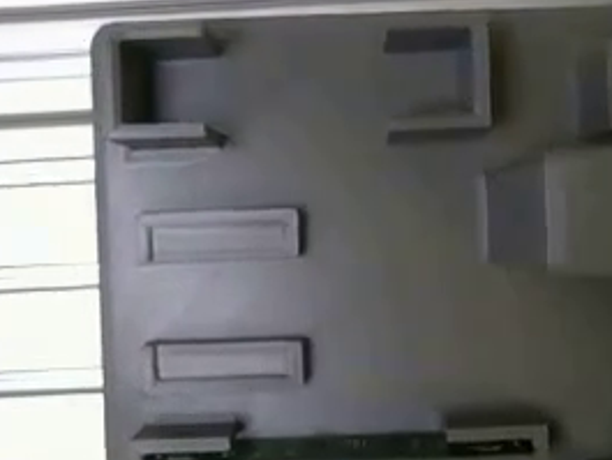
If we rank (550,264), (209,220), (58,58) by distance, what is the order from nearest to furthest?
(550,264) < (209,220) < (58,58)

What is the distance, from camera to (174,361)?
0.328 meters

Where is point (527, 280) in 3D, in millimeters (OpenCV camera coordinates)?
(82, 19, 331)

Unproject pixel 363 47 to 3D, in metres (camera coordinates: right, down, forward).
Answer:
(0.021, -0.067, 0.334)

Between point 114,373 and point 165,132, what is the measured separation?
9.6cm

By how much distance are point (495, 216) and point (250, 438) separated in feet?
0.395

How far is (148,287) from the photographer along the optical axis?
335mm

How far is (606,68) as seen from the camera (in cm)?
29.7

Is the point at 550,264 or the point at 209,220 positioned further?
the point at 209,220

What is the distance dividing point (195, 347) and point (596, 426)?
0.495 ft

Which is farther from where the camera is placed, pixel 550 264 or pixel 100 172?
pixel 100 172

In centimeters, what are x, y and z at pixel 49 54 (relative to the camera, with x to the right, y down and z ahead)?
(-9.6, -6.6, 34.7)

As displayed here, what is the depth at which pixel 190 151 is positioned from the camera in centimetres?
33.5

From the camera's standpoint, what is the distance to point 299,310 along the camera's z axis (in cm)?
33.3

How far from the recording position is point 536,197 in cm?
21.2

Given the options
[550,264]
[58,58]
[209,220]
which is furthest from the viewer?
[58,58]

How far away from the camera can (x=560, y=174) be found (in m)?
0.197

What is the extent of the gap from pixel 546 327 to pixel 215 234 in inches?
4.94

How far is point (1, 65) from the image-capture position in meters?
0.348

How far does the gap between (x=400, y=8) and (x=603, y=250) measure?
173mm

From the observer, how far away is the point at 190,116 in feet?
1.104

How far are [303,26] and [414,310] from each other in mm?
112
